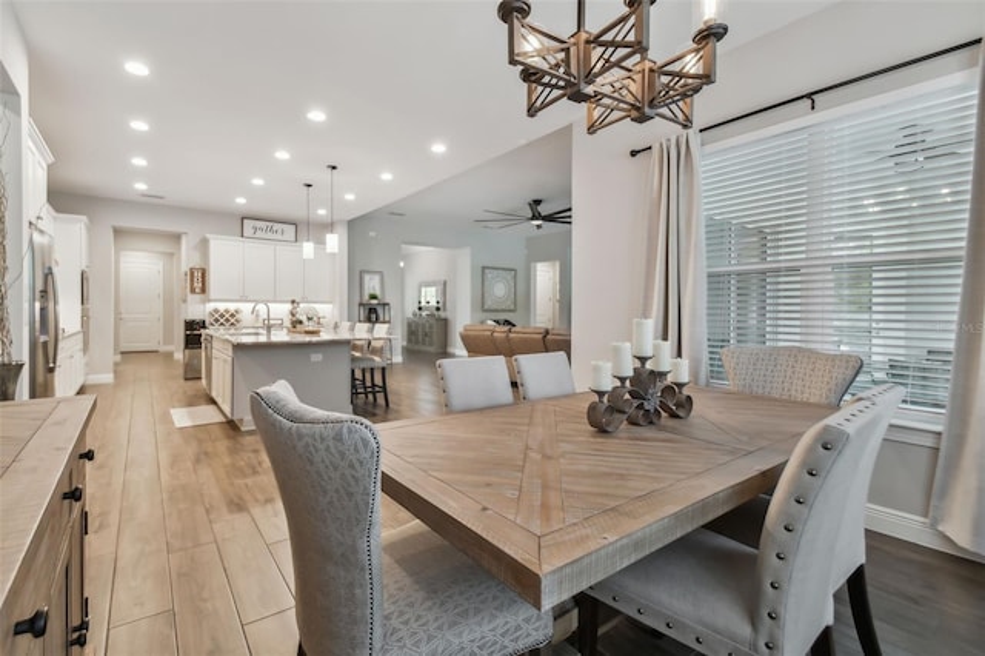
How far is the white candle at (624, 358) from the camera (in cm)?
167.6
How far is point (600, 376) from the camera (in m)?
1.623
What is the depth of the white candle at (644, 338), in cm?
174.8
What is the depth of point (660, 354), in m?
1.794
